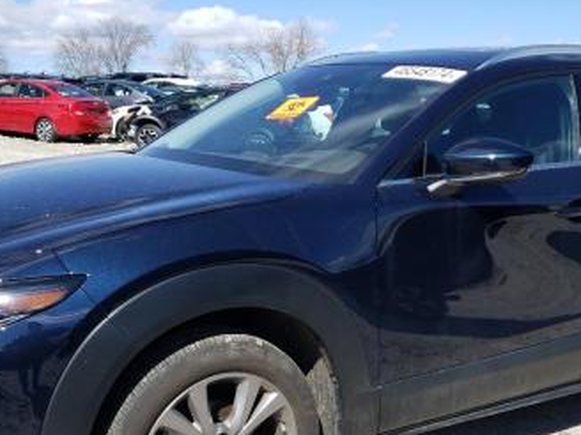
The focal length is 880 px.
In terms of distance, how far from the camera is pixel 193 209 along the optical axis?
2869mm

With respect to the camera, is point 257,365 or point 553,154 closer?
point 257,365

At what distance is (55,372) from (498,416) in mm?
2577

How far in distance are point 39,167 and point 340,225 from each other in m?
1.51

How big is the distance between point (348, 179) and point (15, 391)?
135 cm

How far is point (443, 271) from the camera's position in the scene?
3.21 m

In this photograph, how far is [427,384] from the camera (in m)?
3.24

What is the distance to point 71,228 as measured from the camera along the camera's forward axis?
2727mm

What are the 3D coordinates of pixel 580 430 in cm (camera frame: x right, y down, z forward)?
(140, 103, 419)

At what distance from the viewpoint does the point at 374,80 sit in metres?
3.77

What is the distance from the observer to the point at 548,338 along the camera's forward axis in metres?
3.57

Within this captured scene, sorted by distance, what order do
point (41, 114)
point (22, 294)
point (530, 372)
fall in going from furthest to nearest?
1. point (41, 114)
2. point (530, 372)
3. point (22, 294)

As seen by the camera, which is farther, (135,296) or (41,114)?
(41,114)

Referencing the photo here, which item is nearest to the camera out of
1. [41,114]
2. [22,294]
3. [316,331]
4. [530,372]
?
[22,294]

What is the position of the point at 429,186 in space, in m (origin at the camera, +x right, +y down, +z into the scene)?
(0.50, -0.11, 3.20)

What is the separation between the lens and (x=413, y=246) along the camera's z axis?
124 inches

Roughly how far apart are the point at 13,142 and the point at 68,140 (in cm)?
145

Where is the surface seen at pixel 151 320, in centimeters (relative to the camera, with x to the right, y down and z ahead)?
(-41, 31, 260)

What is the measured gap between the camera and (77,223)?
9.11ft

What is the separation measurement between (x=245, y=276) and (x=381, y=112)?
1052 millimetres

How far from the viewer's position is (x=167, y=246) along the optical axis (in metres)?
2.70

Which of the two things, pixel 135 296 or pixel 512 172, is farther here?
pixel 512 172

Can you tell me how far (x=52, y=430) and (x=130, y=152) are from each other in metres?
1.89
